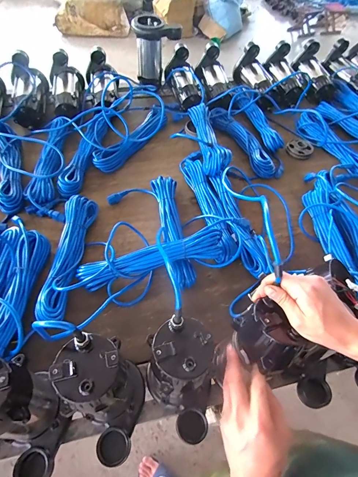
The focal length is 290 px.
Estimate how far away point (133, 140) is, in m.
0.918
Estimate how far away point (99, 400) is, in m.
0.387
